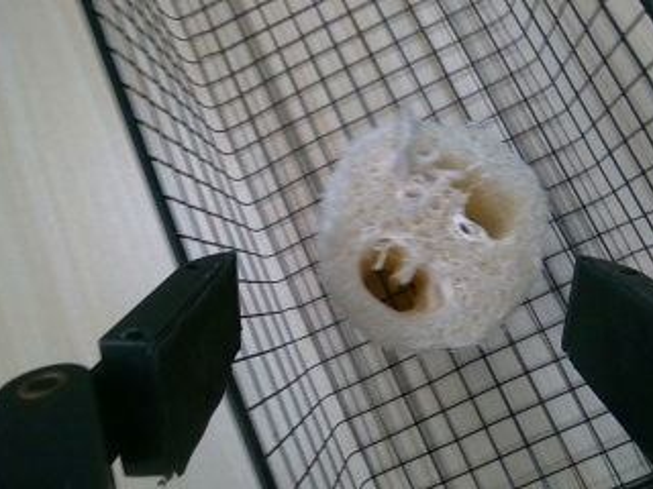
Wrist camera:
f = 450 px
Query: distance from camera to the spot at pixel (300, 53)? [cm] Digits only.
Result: 21
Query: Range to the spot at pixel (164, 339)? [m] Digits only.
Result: 0.07
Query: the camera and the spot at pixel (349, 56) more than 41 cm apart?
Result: no
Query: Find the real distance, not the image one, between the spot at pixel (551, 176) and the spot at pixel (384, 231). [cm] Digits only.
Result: 11
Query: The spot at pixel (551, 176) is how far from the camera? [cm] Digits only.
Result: 18
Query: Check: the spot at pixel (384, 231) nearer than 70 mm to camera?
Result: no
